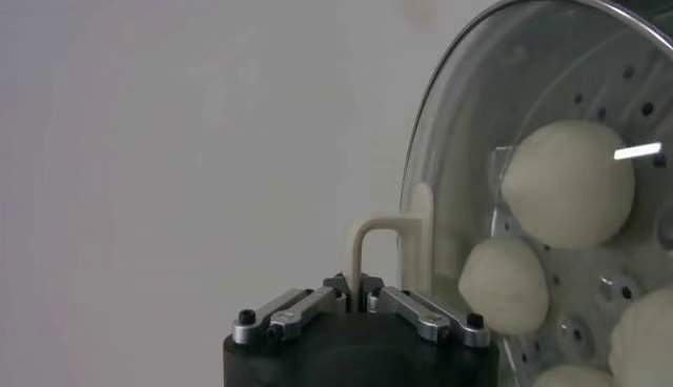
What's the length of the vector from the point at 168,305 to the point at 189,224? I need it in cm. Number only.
11.6
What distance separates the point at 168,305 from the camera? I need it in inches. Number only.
18.9
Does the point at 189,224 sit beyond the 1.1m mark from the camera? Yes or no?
No
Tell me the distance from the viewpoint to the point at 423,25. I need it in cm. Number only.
52.8
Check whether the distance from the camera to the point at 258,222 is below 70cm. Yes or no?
Yes
